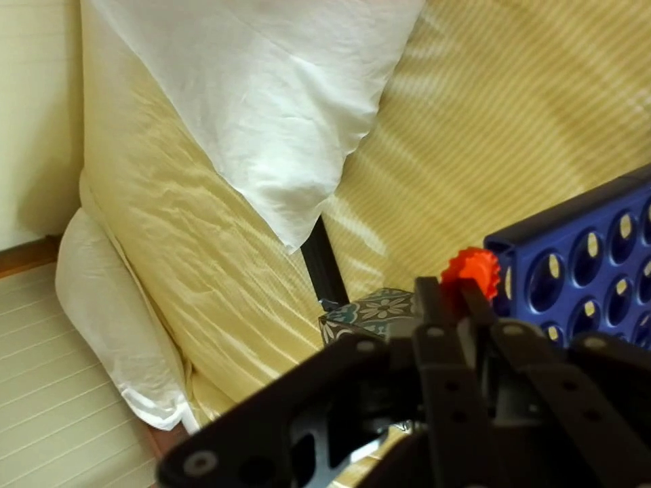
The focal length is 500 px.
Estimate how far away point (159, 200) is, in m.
1.134
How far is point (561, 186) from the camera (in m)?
0.412
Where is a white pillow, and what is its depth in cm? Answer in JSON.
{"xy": [100, 295], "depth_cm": 140.9}
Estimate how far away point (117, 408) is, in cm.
157.3
